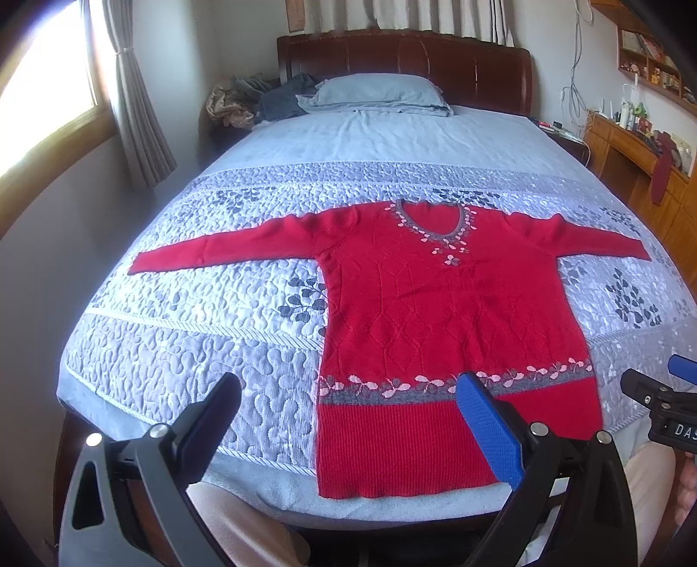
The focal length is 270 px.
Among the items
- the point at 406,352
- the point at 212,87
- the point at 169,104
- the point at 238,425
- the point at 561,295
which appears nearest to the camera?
the point at 238,425

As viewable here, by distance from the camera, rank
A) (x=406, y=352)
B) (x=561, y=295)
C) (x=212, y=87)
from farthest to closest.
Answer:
(x=212, y=87), (x=561, y=295), (x=406, y=352)

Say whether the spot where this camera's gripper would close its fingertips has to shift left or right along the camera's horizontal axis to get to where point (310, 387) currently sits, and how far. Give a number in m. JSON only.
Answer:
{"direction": "left", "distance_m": 0.043}

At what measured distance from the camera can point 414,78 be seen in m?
1.13

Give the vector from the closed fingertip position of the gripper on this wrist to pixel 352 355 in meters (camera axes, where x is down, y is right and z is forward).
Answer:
(0.037, 0.006, 0.194)

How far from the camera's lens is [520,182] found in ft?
2.15

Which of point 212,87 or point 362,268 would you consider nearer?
point 362,268

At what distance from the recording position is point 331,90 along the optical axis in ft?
3.85

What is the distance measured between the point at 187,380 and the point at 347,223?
41.3 cm

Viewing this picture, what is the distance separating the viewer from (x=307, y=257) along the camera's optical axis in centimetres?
46.7

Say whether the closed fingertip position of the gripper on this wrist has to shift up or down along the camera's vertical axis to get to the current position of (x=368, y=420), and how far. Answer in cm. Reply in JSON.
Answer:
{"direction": "down", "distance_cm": 10.0}

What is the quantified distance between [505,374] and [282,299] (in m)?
0.33

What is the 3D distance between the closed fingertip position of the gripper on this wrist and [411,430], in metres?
0.18

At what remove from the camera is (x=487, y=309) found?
0.36 m

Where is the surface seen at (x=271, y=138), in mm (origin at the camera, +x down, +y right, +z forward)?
(-700, -337, 1006)

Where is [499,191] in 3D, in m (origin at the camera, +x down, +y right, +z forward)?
(-0.297, 0.429, 0.627)

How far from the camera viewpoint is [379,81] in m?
1.14

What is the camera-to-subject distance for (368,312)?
371 millimetres

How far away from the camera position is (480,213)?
0.56 metres

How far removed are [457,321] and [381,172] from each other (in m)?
0.55

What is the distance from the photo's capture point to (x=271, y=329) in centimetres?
35.9

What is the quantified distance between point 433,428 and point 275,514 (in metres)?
0.21

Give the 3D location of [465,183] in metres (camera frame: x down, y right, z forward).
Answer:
(-0.325, 0.337, 0.665)

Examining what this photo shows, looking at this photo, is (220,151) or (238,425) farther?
(220,151)

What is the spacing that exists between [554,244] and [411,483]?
0.54m

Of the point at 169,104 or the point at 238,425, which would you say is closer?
the point at 238,425

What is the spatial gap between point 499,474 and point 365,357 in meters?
0.26
